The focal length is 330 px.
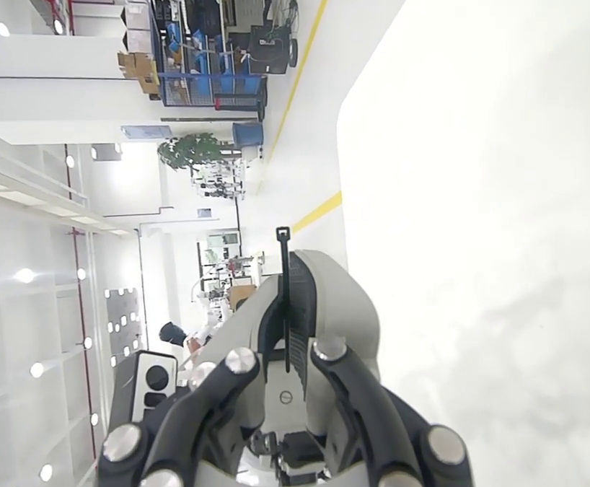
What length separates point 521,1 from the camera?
0.264 m

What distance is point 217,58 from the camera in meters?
4.322

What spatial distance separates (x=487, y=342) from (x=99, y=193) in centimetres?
799.6

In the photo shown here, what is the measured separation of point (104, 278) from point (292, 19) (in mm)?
6208

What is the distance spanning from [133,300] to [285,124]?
17.225 ft

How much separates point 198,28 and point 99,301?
556.9 cm

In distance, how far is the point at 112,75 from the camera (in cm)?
474.4

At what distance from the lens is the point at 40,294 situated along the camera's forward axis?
556.5 centimetres

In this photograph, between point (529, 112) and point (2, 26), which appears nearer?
point (529, 112)

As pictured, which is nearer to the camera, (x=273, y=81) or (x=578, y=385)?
(x=578, y=385)

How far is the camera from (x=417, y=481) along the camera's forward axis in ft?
0.187

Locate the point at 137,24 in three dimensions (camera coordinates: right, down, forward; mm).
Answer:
(-2091, -2857, 4451)

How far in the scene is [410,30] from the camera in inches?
16.08

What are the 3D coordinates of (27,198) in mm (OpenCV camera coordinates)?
(-4505, -733, 5359)

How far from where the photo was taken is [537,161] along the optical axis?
0.248m

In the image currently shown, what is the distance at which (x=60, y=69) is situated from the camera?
4597mm

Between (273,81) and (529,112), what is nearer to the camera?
(529,112)

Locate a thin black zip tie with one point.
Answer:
(285, 268)
